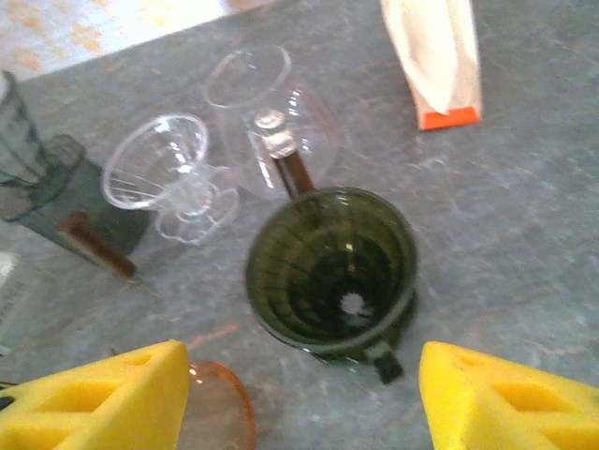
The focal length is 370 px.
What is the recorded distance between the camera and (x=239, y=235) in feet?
1.16

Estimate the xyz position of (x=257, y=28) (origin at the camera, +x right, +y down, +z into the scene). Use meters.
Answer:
(-0.068, -0.288, 0.543)

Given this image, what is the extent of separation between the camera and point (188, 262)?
357mm

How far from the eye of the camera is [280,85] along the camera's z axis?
0.919 ft

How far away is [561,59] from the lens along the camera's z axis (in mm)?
344

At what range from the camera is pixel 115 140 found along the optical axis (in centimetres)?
50.7

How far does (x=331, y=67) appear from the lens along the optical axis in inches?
17.41

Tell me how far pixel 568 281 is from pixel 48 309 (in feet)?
1.55

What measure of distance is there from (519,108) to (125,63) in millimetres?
601

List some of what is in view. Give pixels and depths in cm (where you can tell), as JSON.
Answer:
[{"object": "dark green dripper", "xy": [329, 272], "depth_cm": 27.9}, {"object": "clear dripper", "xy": [169, 179]}, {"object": "glass carafe", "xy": [272, 112]}]

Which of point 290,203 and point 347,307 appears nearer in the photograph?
point 290,203

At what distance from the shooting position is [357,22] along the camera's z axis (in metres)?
0.47

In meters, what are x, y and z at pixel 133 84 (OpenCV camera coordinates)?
(-0.268, -0.216, 0.573)

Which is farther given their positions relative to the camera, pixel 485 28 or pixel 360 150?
pixel 485 28

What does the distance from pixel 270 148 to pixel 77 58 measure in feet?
2.04

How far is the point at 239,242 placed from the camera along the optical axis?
13.80 inches
